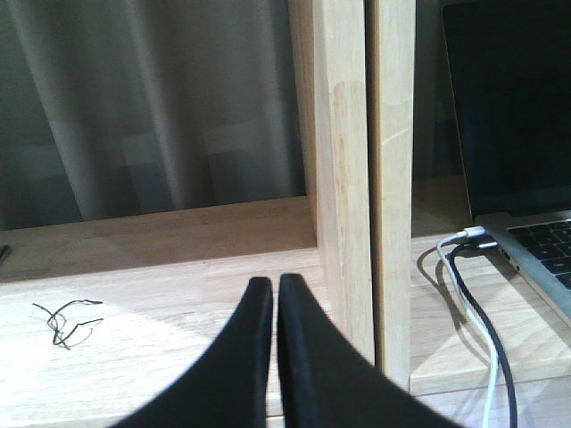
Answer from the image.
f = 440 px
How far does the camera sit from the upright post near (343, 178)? ~230 millimeters.
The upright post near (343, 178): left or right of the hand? Right.
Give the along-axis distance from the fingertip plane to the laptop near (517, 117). ~342 millimeters.
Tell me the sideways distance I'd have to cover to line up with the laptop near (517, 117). 250 millimeters to the right.
